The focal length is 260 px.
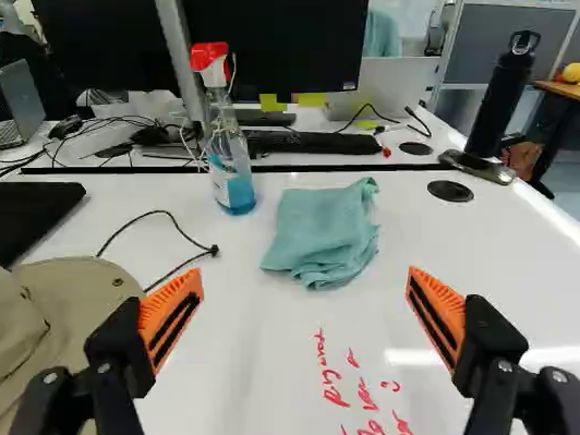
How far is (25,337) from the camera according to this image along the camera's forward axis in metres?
0.234

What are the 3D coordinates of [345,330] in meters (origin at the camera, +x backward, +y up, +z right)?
(-0.300, -0.131, 0.064)

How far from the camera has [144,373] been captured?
0.122 m

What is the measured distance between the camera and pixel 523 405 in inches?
3.86

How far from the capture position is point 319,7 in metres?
0.566

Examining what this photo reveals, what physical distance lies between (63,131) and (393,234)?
79.6cm

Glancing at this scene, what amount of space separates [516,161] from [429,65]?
1.738m

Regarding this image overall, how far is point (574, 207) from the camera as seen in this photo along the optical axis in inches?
70.03

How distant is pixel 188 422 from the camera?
0.233m

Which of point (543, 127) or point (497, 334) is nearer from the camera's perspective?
point (497, 334)

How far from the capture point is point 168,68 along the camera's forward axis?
2.038 ft

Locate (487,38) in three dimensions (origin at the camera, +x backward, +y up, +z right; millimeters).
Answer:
(-1806, 1314, 1453)

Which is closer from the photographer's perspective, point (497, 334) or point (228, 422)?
point (497, 334)

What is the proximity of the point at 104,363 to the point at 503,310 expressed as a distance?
40.4 cm

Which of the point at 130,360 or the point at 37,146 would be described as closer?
the point at 130,360

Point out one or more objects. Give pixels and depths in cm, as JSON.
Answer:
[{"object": "crumpled green towel", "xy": [325, 234], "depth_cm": 36.1}, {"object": "white table", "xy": [422, 241], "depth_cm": 41.8}, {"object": "black bottle", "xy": [502, 97], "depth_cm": 57.4}, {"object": "spray bottle", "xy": [227, 158], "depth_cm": 43.0}]

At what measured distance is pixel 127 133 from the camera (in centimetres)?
73.0

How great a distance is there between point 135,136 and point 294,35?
1.580 feet
